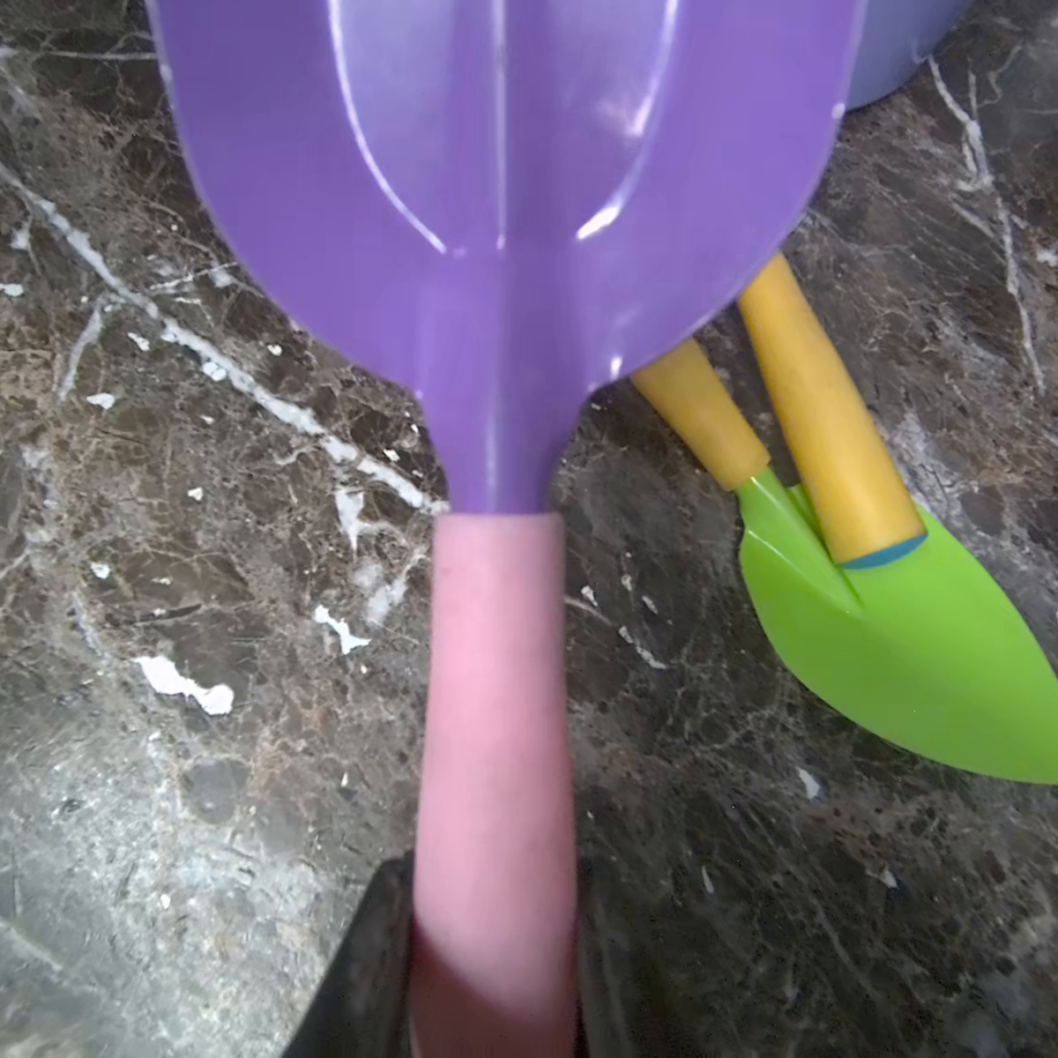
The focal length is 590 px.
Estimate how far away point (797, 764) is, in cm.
17.6
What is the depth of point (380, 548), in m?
0.186
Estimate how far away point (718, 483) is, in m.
0.201
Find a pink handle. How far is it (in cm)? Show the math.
Pixel: (493, 685)
Edge pixels: (422, 785), (572, 787)
Span in the image = sqrt((572 - 422)^2 + (787 - 785)^2) = 150 px
Actual span: about 1.9 cm
Distance = focal length * actual span / span in the image = 590 * 1.9 / 150 = 7.5 cm
